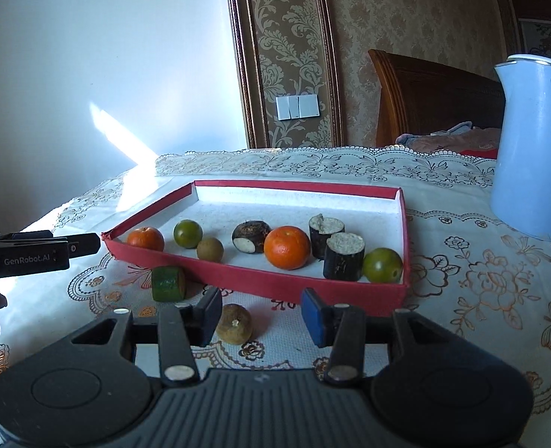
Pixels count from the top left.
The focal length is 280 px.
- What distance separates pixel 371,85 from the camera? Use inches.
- 44.9 inches.
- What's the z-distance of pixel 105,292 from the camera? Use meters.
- 0.247 meters.
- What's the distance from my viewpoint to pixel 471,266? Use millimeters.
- 223 millimeters.
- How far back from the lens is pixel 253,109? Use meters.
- 0.933 meters.
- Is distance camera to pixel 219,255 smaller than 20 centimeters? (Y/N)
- N.
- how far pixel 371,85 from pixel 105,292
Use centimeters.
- 130.8 centimeters.
